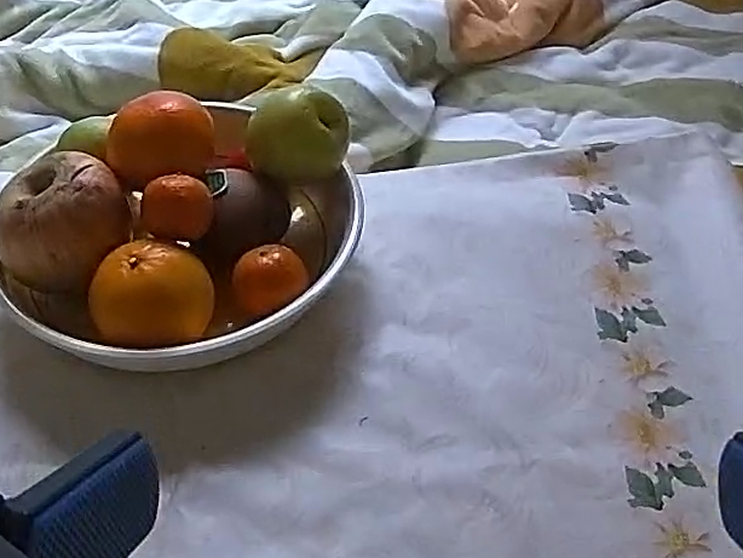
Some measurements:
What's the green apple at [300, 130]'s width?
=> It's about 5.4 centimetres across.
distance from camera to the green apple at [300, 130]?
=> Roughly 44.9 centimetres.
